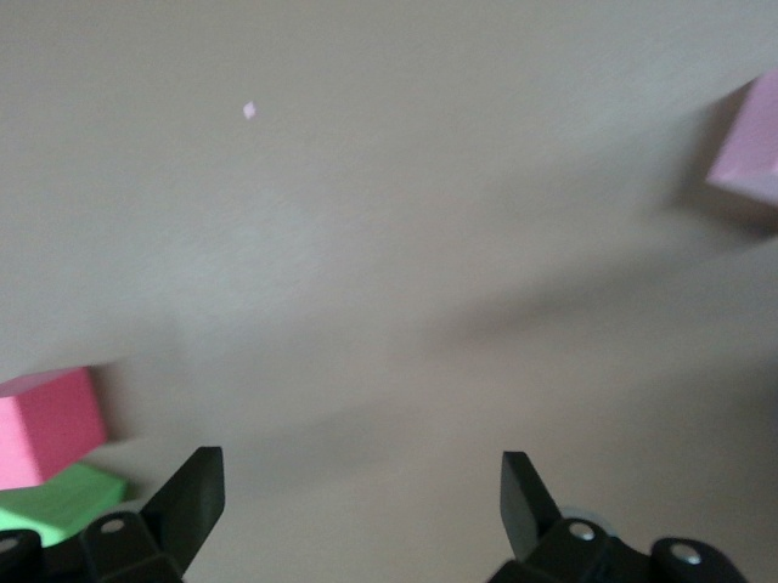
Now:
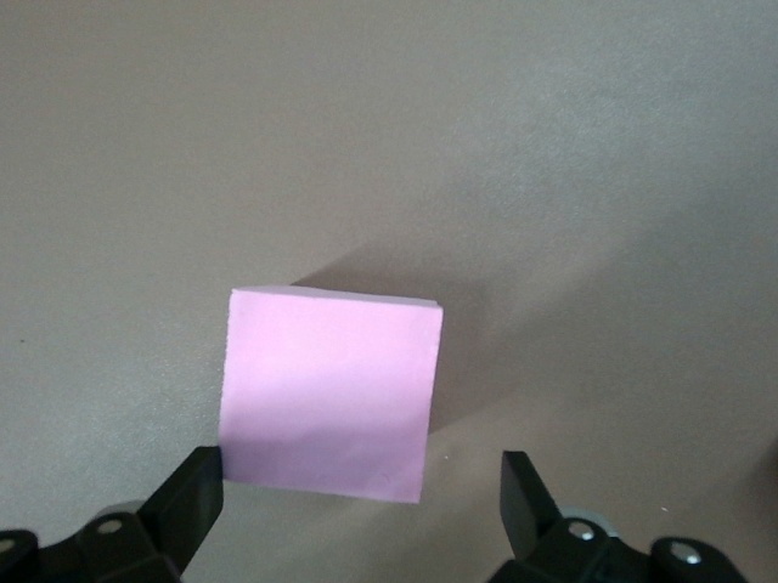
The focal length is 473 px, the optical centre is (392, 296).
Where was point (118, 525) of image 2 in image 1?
on the gripper
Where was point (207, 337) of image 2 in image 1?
[679, 104]
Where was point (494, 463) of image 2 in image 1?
out of view
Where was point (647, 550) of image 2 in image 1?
on the gripper
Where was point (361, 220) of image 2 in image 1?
out of view
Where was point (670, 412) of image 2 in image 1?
out of view
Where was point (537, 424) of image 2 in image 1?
out of view
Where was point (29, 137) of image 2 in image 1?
out of view
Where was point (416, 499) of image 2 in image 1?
out of view
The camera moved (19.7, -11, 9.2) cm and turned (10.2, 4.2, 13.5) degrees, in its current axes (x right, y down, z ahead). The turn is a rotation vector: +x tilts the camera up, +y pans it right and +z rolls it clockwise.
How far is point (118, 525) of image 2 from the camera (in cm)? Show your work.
Same point in image 1: it moves with the camera, so can't triangulate
Depth ≈ 10.4 cm
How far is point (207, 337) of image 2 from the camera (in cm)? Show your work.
Same point in image 1: (679, 104)
Lens distortion: small
With the camera's turn undone = (679, 104) rotated by (-10.2, -4.2, -13.5) degrees = (580, 150)
Parallax in x = 580 − 207 = 373 px
Pixels from centre = 580 − 392 = 188 px
Depth = (focal length × move right − pixels from centre × move ahead) / parallax = (473 × 19.7 − 188 × 9.2) / 373 = (9318.1 − 1729.6) / 373 = 7588.5 / 373 = 20.3 cm
